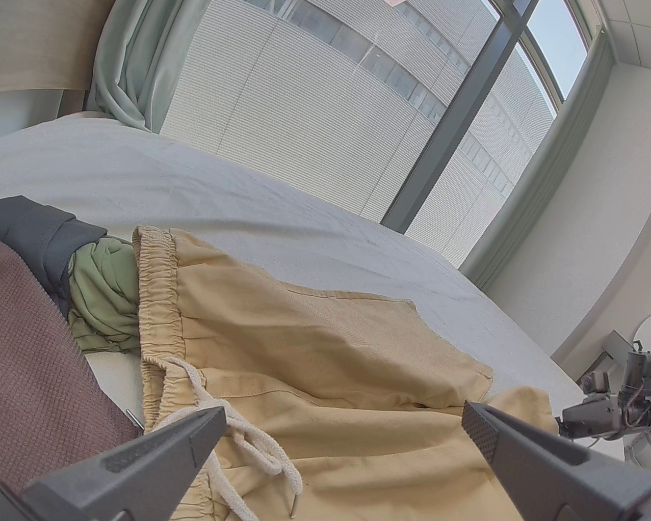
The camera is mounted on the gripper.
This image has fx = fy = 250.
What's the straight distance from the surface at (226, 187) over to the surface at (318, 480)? 63.5 cm
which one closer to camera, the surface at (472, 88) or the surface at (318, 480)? the surface at (318, 480)
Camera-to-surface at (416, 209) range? 141.2 cm
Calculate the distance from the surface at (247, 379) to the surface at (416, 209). 142.7 cm
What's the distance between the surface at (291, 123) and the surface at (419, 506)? 128.6 cm
